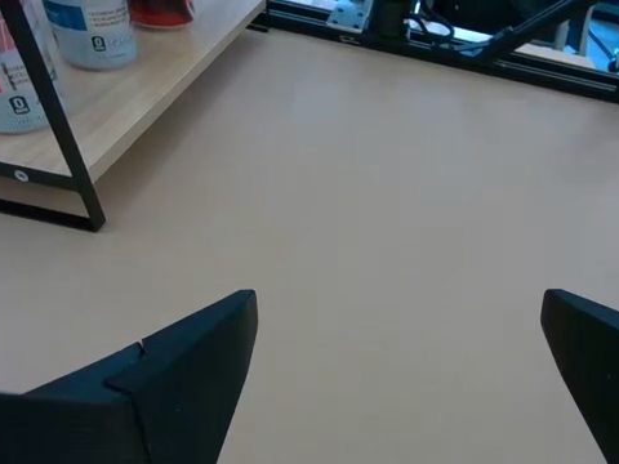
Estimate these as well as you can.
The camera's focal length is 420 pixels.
**Question:** What is the forward (approach-axis) distance from the jaw tips to the red cola can near 168,18 in cm? Round it. Return JSON.
**Answer:** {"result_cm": 35}

**Question:** What lateral and vertical jog brings the TCP onto the line toward the red cola can near 168,18 in cm? Round it. Return JSON. Positive means right and down.
**Answer:** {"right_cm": -20, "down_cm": -12}

